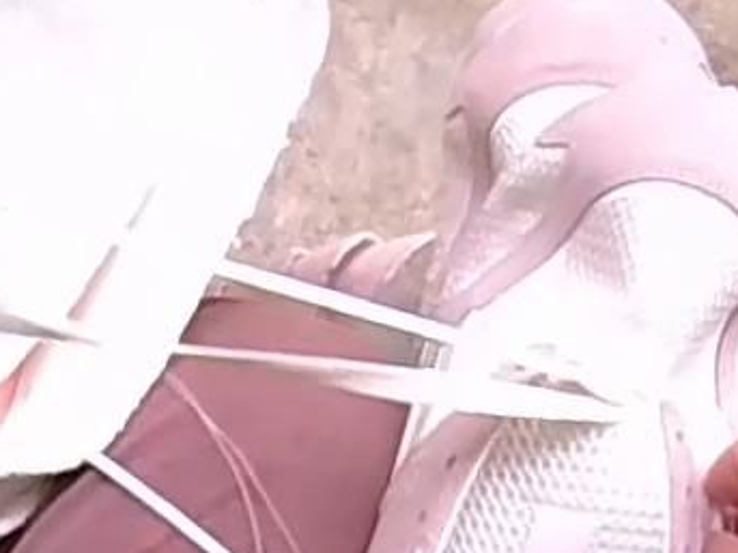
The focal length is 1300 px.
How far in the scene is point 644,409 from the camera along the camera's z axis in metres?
0.339

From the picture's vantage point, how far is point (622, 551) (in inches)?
13.04

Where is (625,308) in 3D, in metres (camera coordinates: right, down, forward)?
(0.067, 0.009, 0.335)

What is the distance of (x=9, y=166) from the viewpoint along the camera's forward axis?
17.75 inches

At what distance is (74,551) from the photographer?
363 millimetres

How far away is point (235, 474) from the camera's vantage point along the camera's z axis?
360 millimetres

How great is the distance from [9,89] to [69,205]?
0.043 meters

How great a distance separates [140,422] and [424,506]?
0.295 ft

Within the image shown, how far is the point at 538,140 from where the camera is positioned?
370 mm

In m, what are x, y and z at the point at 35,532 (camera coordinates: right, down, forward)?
(-0.097, 0.075, 0.377)

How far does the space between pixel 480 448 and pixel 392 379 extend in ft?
0.146

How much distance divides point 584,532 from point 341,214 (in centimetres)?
47.8

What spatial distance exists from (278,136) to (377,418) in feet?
0.306

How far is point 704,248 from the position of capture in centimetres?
33.7

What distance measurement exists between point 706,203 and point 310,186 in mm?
477

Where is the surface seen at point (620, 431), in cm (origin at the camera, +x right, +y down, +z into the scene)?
(6.6, 4.1, 33.6)

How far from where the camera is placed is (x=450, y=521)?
33.3 cm

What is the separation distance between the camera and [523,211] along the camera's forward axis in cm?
37.4
